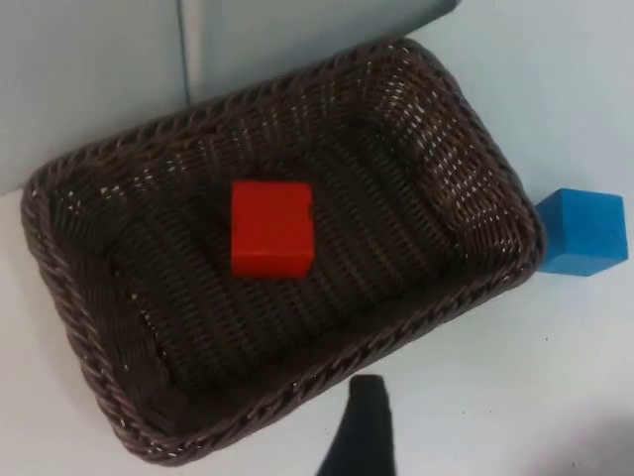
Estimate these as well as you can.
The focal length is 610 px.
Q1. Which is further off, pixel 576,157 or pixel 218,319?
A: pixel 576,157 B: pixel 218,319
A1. A: pixel 576,157

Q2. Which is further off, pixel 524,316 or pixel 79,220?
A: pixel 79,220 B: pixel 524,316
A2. B: pixel 524,316

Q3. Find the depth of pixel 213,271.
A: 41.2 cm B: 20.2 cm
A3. A: 41.2 cm

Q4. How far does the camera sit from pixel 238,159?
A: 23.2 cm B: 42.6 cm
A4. B: 42.6 cm

